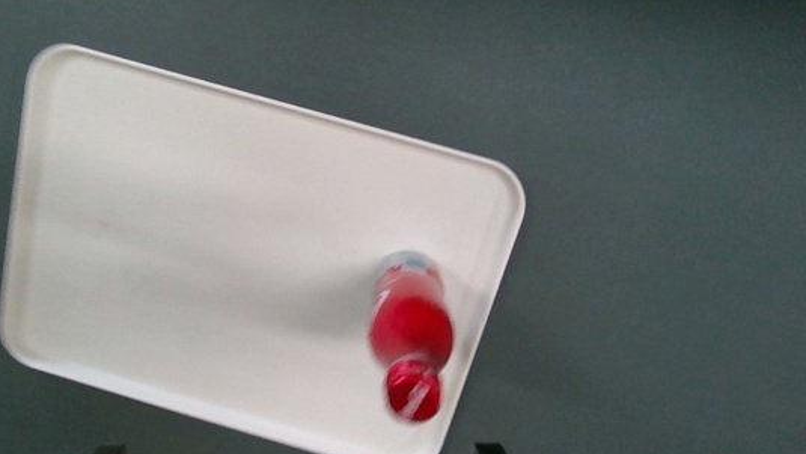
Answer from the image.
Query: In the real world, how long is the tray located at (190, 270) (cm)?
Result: Somewhere around 38.6 cm.
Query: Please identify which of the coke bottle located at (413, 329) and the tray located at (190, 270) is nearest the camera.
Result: The coke bottle, by the look of it.
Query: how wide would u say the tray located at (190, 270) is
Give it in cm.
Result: My estimate is 27.1 cm.
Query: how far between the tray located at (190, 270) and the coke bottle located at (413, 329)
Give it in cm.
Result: Best guess: 21.2 cm.
